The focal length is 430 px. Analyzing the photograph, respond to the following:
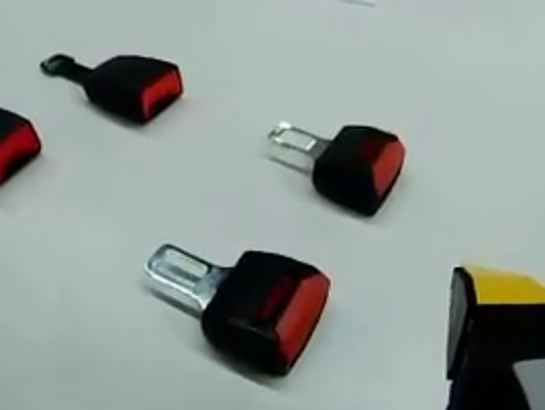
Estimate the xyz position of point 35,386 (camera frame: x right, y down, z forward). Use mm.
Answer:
(-106, 97, 176)

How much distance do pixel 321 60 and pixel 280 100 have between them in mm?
80

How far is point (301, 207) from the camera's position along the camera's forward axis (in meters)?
0.268

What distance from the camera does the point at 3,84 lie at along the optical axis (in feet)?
1.136

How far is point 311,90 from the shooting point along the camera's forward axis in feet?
1.159

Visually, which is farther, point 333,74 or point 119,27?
point 119,27

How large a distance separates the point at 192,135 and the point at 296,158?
0.078m

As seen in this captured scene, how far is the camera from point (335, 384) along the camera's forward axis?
193mm

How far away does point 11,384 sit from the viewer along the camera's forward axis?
173mm

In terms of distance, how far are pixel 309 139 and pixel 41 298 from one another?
0.646ft

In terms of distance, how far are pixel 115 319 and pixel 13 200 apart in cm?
11.8

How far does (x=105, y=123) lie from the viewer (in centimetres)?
31.4

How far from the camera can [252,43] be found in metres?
0.410

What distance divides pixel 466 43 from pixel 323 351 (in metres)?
0.375

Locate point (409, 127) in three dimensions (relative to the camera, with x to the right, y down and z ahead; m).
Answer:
(0.107, -0.055, 0.323)

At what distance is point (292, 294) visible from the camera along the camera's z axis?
0.632 feet

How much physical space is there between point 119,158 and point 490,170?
0.268 m

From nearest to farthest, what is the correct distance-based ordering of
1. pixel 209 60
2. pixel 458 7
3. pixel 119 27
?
pixel 209 60 → pixel 119 27 → pixel 458 7

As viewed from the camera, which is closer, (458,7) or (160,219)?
(160,219)

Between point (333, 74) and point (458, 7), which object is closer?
point (333, 74)

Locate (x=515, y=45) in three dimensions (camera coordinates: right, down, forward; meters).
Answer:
(0.293, -0.161, 0.428)

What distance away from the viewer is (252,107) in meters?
0.335

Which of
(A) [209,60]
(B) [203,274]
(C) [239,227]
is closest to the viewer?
(B) [203,274]
